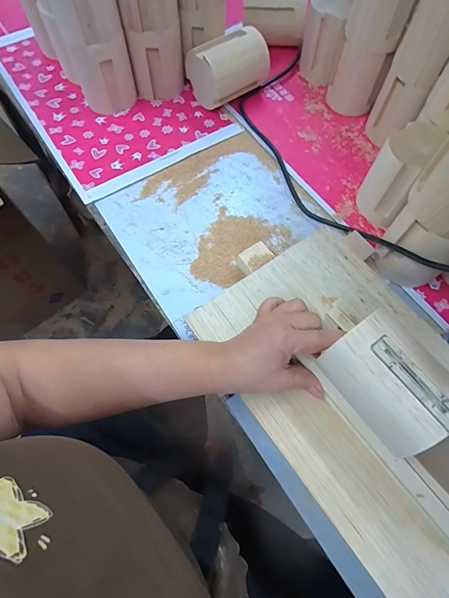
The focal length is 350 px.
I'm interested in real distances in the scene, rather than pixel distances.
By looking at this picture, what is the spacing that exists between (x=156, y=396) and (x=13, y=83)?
0.584 m

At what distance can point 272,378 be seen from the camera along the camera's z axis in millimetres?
312

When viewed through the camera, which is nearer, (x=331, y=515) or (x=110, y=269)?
(x=331, y=515)

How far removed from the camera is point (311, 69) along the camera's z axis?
0.566 metres

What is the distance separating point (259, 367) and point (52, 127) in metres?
0.481

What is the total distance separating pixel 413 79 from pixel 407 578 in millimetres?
530

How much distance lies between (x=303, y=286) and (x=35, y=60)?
0.600 meters

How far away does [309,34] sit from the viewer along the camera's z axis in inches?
20.82

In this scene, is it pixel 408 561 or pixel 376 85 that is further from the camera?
pixel 376 85

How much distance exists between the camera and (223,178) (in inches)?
19.63

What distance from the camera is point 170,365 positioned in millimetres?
298

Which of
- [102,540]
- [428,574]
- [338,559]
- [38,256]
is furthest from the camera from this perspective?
[38,256]

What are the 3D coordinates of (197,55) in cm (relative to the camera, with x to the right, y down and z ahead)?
(-3.8, -34.6, 49.4)

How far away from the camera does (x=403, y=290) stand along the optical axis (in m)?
0.430

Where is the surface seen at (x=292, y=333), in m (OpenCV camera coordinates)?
(0.061, 0.031, 0.310)

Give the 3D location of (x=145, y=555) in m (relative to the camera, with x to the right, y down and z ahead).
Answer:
(-0.042, 0.137, 0.185)

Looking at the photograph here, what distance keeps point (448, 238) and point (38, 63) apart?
26.76 inches

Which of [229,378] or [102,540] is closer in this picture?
[102,540]

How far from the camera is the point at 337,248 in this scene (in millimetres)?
417

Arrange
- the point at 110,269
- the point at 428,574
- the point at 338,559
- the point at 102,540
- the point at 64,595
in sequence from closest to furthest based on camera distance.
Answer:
the point at 64,595 < the point at 102,540 < the point at 428,574 < the point at 338,559 < the point at 110,269

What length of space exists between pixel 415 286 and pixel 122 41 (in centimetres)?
49.8

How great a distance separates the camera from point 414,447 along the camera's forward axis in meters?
0.264

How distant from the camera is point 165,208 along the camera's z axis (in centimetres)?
47.4
